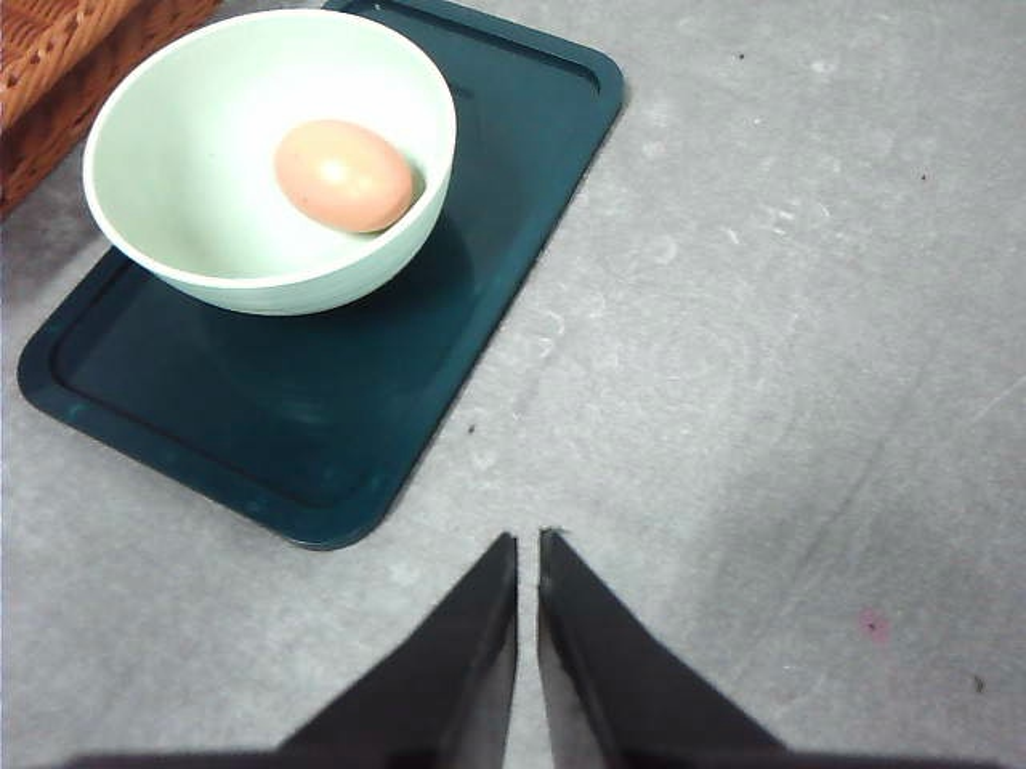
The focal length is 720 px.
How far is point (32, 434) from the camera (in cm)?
28.0
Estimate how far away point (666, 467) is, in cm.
27.6
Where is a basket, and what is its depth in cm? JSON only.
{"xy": [69, 48], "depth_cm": 28.2}
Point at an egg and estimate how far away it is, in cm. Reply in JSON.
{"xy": [340, 172], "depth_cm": 27.5}
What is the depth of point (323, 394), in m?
0.284
